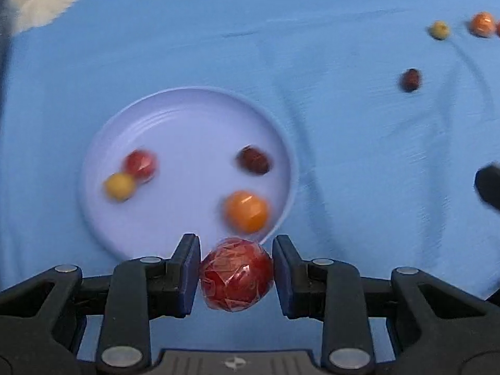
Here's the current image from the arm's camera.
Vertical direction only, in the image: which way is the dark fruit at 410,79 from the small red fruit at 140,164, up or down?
Up.

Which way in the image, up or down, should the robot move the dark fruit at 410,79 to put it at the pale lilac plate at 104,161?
Down.

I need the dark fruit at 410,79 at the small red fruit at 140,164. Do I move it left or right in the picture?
Left.

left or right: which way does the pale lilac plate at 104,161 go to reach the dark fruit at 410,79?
Right.

